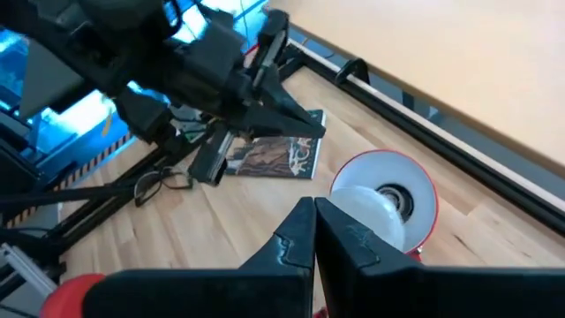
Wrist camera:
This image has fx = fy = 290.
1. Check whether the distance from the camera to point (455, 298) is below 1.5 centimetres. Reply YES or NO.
NO
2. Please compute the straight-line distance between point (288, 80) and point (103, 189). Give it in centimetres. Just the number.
47.8
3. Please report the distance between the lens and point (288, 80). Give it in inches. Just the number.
27.1
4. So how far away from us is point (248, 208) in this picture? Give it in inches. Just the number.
21.0
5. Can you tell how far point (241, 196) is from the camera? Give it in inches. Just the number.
21.8
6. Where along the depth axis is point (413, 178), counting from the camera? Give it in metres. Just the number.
0.326
